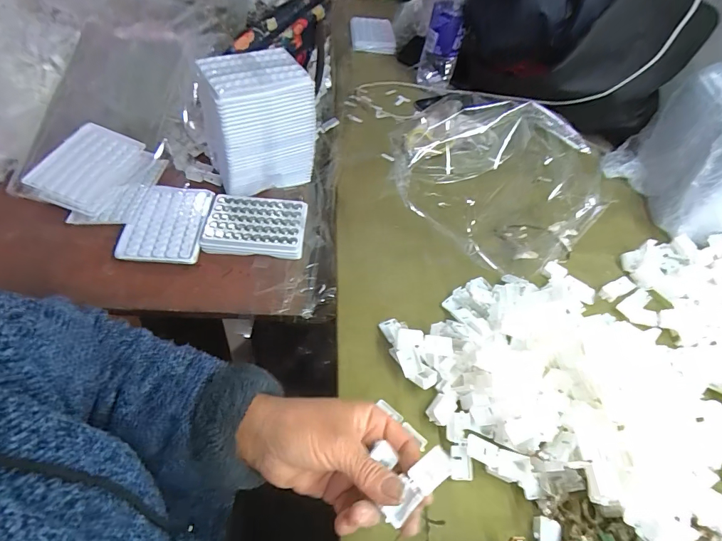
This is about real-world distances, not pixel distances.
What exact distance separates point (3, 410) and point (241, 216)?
0.37 meters

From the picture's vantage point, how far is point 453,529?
0.33 metres

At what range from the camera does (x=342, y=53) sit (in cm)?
86.3

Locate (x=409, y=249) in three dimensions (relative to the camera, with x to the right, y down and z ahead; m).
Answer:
(0.062, -0.027, 0.505)

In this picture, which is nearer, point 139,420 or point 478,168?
point 139,420

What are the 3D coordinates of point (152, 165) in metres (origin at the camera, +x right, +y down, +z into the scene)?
(-0.304, -0.153, 0.581)

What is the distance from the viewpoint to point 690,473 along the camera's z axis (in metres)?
0.32

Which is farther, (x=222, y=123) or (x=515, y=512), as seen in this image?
(x=222, y=123)

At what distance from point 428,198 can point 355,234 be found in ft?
0.50

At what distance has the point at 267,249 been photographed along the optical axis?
0.52 meters

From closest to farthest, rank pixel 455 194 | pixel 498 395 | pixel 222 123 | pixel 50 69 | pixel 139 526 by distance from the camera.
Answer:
pixel 139 526, pixel 498 395, pixel 222 123, pixel 455 194, pixel 50 69

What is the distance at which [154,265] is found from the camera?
0.50 meters

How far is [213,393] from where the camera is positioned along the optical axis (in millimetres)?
294

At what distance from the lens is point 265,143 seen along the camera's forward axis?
1.771 feet

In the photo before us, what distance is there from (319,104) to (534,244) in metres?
0.47

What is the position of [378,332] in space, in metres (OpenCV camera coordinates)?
(0.019, 0.067, 0.430)

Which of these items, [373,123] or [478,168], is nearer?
[478,168]

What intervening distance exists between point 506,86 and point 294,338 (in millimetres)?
698

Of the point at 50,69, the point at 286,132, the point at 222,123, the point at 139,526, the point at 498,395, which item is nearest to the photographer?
the point at 139,526

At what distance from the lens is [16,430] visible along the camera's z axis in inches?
8.08

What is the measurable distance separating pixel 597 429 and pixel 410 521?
189mm

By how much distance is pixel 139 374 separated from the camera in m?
0.33

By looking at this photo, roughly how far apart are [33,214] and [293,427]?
49.9 centimetres
